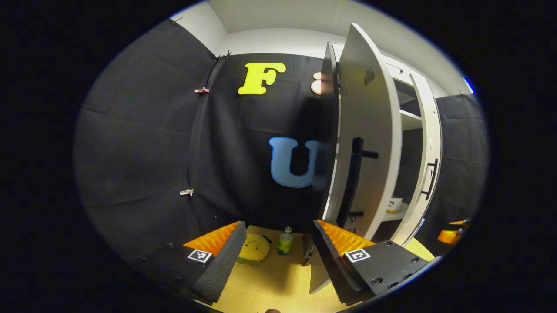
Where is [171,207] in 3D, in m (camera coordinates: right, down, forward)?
(-0.569, 0.299, 0.535)

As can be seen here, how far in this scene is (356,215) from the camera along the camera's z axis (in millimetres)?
179

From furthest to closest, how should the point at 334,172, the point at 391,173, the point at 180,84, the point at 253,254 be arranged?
the point at 180,84
the point at 253,254
the point at 334,172
the point at 391,173

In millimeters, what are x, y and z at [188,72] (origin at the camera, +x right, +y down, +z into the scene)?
(-517, -559, 525)

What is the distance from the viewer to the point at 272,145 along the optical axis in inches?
29.30

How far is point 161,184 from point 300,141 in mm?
770

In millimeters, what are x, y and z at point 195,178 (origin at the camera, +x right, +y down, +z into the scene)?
(-497, 140, 722)

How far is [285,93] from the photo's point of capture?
2.413ft

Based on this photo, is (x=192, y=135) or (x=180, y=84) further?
(x=192, y=135)

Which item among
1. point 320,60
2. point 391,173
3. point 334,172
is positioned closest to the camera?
point 391,173

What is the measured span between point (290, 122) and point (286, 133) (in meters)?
0.069

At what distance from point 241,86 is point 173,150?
1.948 ft

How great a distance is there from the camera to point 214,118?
745 mm

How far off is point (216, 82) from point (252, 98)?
316 millimetres

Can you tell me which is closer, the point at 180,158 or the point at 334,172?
the point at 334,172

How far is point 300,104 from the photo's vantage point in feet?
2.383

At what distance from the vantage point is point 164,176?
0.514 m

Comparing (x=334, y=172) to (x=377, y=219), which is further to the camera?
(x=334, y=172)

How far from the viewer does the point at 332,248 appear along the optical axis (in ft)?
0.263

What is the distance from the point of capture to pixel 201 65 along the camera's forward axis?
600 millimetres

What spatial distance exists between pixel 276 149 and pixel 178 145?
54.2 cm

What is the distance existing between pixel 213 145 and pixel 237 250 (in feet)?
2.512

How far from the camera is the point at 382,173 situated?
0.138 m
